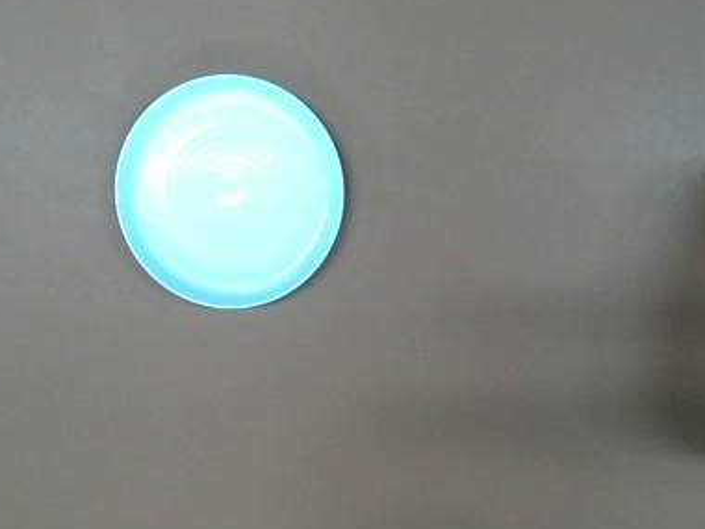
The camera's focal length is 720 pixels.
Q1. 10 centimeters wide hole, the blue plate pass or not
Return a boolean.
A1. False

Q2. How far does the blue plate lie from the point of view of this shot? Answer in a sentence.
A2. Seen from the camera, the blue plate lies at a depth of 58.2 centimeters.

